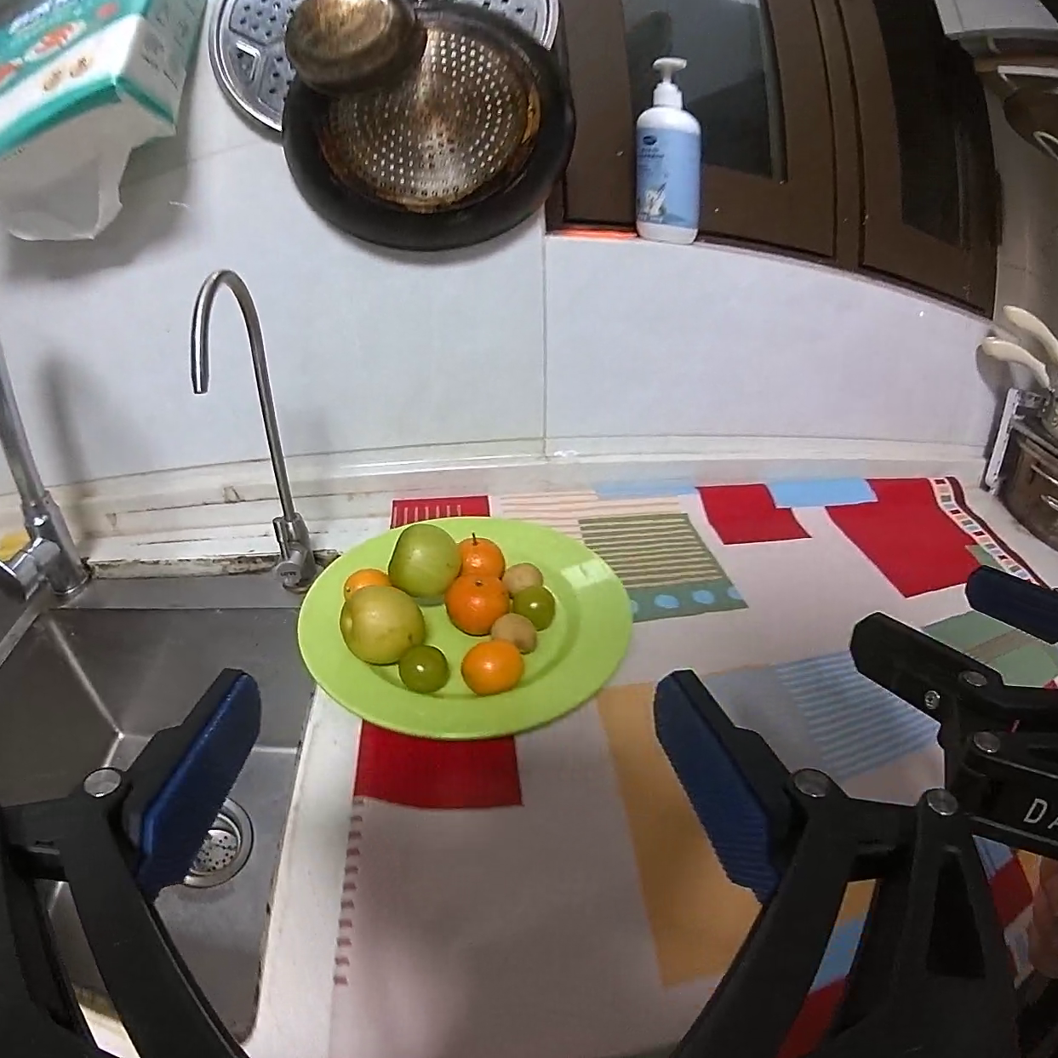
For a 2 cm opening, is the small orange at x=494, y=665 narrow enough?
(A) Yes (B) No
B
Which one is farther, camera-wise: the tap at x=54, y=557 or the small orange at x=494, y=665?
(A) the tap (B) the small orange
A
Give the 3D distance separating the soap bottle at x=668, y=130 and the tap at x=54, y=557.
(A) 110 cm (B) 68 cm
B
